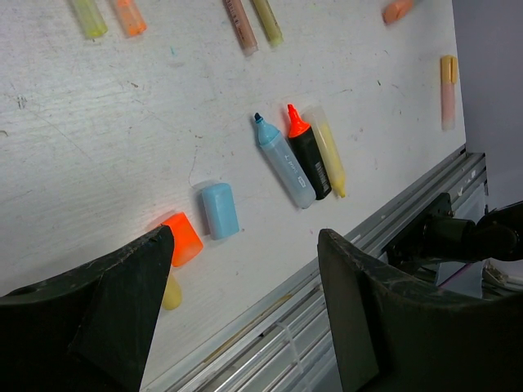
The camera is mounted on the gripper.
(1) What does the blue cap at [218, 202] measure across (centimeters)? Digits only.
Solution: 2.2
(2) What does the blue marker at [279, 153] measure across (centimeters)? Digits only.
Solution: 2.2
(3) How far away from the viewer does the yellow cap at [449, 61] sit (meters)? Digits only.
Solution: 0.508
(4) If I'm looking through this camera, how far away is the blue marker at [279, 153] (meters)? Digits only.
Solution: 0.282
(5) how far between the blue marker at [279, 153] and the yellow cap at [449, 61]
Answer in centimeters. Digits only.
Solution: 41.0
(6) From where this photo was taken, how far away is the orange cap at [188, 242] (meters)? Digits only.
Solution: 0.230
